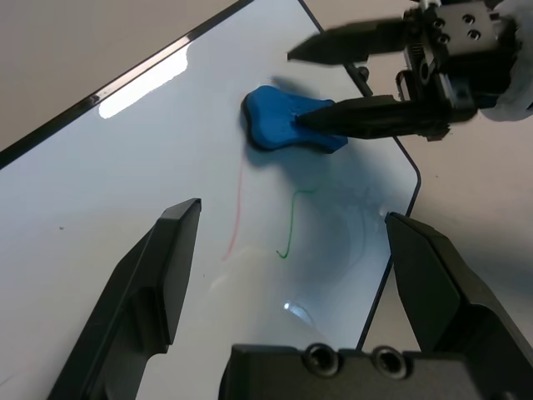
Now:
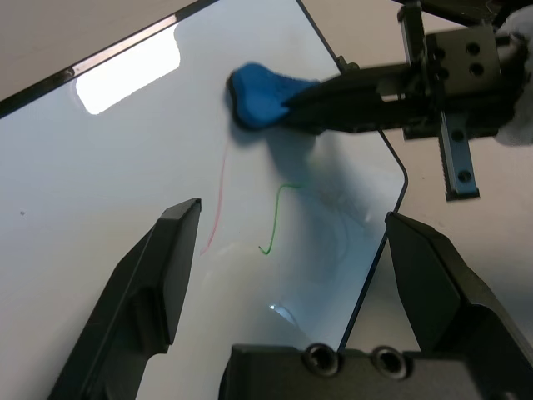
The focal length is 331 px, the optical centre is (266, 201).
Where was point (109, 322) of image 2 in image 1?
on the gripper
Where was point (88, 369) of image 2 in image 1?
on the gripper
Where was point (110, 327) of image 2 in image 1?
on the gripper
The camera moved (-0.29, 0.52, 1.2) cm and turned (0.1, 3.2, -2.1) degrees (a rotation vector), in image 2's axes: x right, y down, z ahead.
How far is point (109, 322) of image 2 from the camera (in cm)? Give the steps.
Same point in image 1: it moves with the camera, so can't triangulate
Estimated depth ≈ 6.7 cm
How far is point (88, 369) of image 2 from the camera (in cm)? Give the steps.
Same point in image 1: it moves with the camera, so can't triangulate
Estimated depth ≈ 5.8 cm
